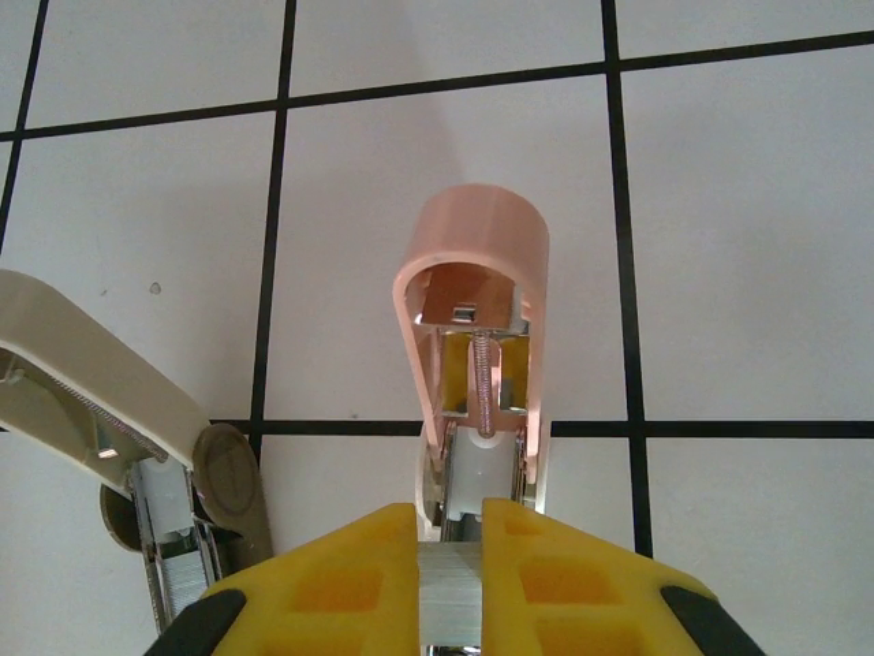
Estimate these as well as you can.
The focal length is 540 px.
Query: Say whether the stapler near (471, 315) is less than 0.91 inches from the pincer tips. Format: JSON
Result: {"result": false}
